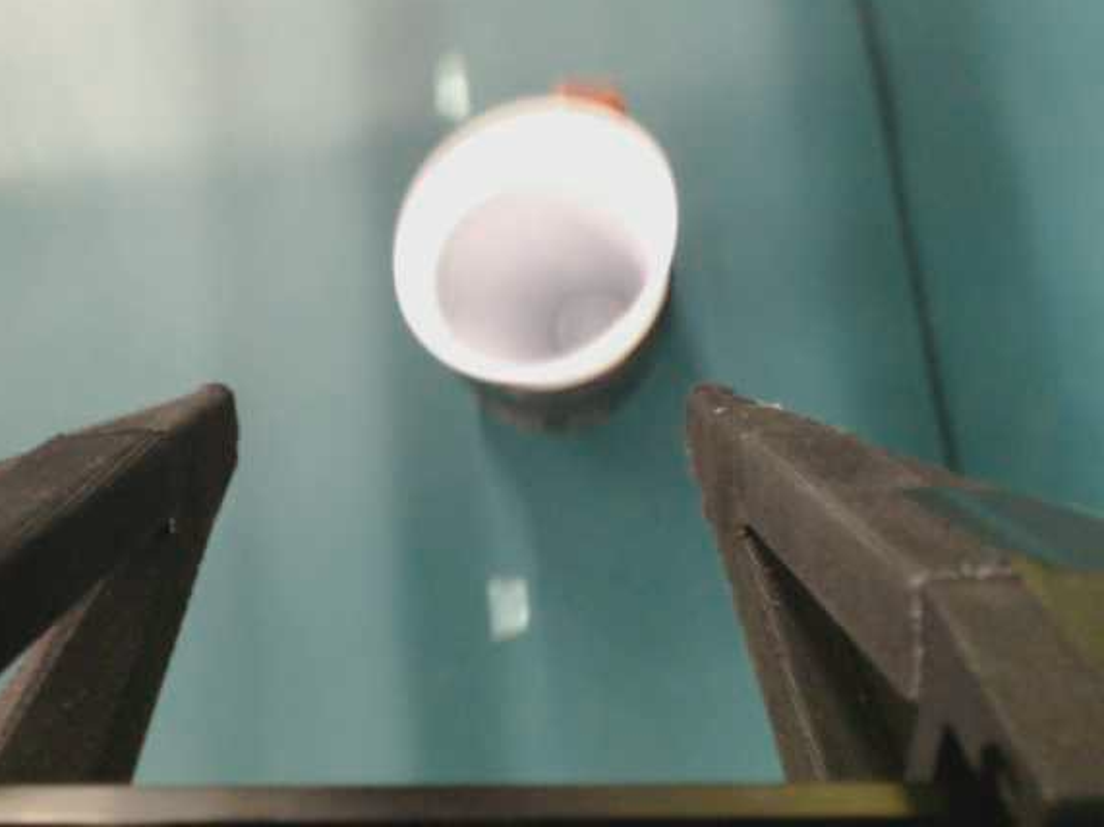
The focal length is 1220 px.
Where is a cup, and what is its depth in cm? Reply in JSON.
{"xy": [538, 219], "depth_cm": 38.1}
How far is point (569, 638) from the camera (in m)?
0.40
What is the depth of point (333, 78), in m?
0.47
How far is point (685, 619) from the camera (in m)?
0.40
